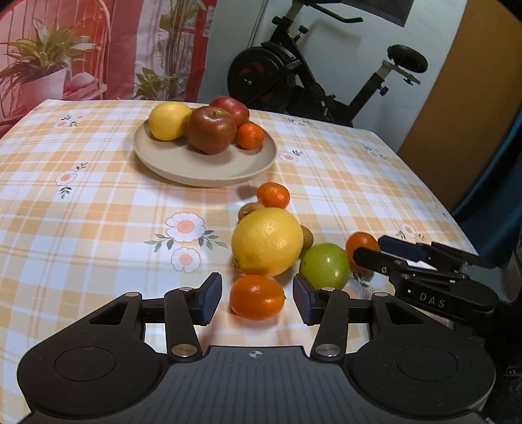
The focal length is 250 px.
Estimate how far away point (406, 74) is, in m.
0.81
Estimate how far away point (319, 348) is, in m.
0.06
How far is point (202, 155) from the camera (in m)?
0.31
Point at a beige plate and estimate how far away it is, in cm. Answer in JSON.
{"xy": [176, 161], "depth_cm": 29.2}
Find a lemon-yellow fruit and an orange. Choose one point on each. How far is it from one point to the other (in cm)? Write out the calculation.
Lemon-yellow fruit: at (267, 239), depth ≈ 18.5 cm
Orange: at (256, 296), depth ≈ 16.8 cm
Gap across the image ≈ 4.1 cm
Depth gap = 18.5 - 16.8 = 1.7 cm
Distance = √(gap across the image² + depth gap²) = √(4.1² + 1.7²) = 4.4 cm
